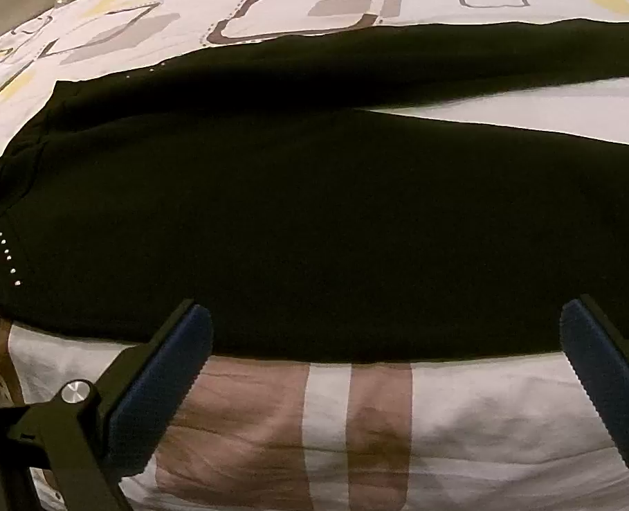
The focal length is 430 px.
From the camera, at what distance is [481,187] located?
254mm

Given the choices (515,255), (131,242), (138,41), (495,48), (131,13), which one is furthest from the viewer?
(131,13)

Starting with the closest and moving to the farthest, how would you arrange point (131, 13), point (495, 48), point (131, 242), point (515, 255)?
point (515, 255) < point (131, 242) < point (495, 48) < point (131, 13)

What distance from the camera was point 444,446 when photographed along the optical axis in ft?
0.523

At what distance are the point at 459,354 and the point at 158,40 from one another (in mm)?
613

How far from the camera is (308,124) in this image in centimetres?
32.8

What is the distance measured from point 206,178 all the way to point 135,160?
0.266 feet

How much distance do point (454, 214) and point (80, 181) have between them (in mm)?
299

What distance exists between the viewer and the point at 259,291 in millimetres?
228

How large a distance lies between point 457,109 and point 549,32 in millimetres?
192

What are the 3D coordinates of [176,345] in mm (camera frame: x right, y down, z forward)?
(-35, 23, 100)

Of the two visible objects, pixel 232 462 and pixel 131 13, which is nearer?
pixel 232 462

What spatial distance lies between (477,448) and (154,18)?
81.2cm

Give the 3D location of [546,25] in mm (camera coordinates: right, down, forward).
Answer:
(270, -268, 395)

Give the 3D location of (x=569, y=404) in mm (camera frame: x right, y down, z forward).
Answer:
(105, 70, 154)

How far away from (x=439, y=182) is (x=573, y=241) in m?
0.094

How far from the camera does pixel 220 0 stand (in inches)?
26.73

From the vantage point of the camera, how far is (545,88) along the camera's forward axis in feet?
1.084

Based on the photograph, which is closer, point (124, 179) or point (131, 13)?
point (124, 179)

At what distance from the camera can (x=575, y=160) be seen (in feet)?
0.844

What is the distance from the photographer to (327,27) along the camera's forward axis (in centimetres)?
49.3

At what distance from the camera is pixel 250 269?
240mm

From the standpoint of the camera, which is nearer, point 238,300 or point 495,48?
point 238,300
